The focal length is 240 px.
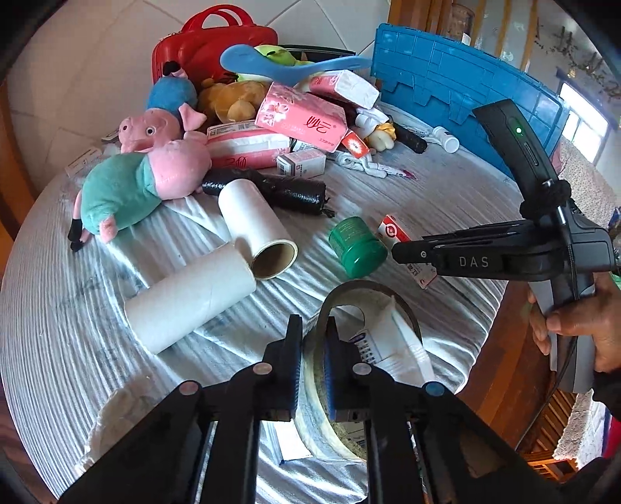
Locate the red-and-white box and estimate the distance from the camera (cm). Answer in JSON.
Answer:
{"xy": [394, 231], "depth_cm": 20.6}

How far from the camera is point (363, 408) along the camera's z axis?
0.062 m

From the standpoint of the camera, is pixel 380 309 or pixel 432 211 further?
pixel 432 211

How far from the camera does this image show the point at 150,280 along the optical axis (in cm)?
18.9

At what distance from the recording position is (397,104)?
0.577m

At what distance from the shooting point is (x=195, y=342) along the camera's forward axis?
16.4 centimetres

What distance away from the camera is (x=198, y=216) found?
23.6 cm

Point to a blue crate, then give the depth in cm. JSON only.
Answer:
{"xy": [466, 89], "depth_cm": 36.5}

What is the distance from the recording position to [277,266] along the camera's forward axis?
8.09 inches

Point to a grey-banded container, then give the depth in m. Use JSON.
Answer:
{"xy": [373, 291], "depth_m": 0.144}

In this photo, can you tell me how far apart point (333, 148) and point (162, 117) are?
0.928 feet

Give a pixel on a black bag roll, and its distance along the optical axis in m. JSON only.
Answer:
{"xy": [287, 188], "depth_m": 0.248}

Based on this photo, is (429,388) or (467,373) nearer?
(429,388)

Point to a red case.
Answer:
(210, 43)

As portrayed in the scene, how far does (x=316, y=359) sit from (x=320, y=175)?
0.272 m

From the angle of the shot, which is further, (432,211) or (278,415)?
(432,211)

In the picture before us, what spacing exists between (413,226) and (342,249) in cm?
12.2

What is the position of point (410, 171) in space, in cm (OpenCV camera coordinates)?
(17.2, -15.4, 35.8)

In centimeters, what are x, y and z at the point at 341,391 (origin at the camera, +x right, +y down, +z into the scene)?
(1.1, 4.2, 6.9)

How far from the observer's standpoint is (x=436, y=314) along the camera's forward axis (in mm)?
198

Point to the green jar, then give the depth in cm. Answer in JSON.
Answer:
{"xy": [357, 246], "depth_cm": 19.3}

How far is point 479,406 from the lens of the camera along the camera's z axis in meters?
0.716

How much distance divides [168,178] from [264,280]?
15.0cm
